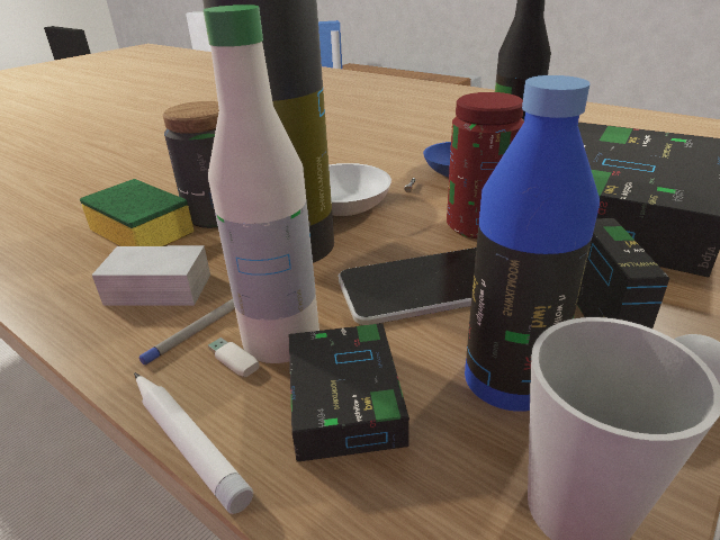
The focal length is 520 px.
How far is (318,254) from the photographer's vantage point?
0.500 m

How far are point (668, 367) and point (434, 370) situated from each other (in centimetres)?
15.9

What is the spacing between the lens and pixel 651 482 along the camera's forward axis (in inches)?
8.41

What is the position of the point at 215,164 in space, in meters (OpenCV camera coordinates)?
(-0.087, -0.063, 0.314)

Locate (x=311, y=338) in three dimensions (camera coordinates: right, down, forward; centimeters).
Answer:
(-3.4, 4.7, 36.3)

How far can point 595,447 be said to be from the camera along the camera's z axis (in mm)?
207

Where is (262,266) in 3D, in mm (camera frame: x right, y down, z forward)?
(-63, -3, 338)

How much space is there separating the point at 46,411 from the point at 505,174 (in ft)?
5.233

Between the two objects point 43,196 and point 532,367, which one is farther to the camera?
point 43,196

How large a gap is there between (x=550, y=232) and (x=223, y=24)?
202 millimetres

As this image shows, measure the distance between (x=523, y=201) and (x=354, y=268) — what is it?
22.8 cm

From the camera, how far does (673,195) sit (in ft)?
1.518

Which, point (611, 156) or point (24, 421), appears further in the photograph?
point (24, 421)

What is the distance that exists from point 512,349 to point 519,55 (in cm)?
41.9

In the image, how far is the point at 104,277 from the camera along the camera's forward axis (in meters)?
0.437

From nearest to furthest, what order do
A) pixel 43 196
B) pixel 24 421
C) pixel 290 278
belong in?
1. pixel 290 278
2. pixel 43 196
3. pixel 24 421

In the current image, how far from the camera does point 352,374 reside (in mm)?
332

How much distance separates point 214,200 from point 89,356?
172mm

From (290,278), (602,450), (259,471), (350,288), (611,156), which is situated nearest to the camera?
(602,450)

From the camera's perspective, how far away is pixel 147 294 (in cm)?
44.4

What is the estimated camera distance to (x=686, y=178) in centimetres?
49.2

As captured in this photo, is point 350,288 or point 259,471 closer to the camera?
point 259,471

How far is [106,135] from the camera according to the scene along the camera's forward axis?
0.863 meters
